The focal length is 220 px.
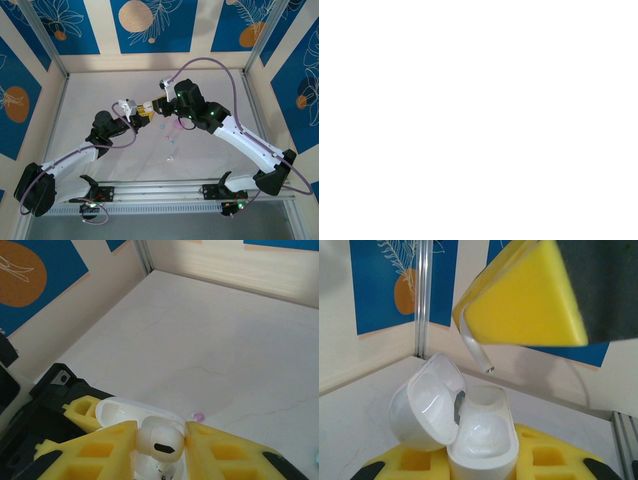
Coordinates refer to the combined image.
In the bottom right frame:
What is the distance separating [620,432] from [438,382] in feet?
2.161

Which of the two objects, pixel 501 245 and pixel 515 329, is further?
pixel 501 245

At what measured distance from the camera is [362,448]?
0.429 meters

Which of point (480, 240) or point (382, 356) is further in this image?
point (382, 356)

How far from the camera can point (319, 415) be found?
0.495 m

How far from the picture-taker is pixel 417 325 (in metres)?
0.856

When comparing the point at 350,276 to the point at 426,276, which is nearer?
the point at 350,276

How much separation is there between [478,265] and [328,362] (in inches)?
20.62

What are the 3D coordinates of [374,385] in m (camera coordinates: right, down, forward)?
(-0.301, 0.073, 0.631)

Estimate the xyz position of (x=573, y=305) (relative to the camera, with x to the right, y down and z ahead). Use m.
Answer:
(0.027, -0.016, 0.061)

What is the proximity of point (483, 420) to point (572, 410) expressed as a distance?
651 mm

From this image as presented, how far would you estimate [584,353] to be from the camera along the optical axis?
25.91 inches

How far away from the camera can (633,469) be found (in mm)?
447

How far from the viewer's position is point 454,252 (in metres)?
0.733

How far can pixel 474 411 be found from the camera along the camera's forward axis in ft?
0.247

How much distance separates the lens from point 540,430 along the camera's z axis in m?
0.547

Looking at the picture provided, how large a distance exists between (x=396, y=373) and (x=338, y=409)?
21.5cm

